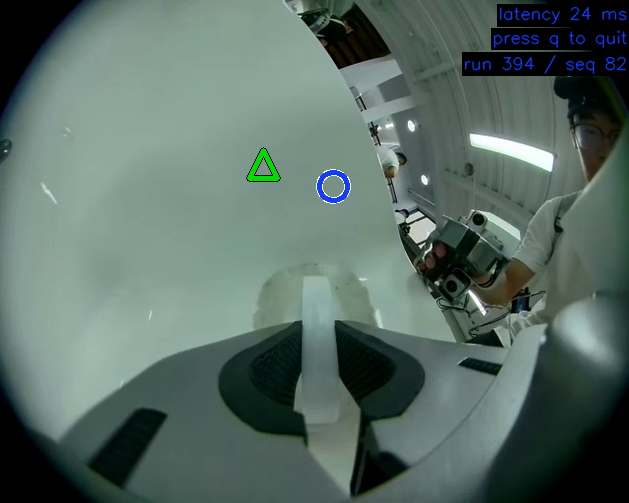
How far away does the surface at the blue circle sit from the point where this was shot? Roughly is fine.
Approx. 0.17 metres

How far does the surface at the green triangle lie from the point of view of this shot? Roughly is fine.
Approx. 0.14 metres

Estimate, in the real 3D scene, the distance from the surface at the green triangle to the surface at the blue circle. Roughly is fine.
Approx. 0.08 metres

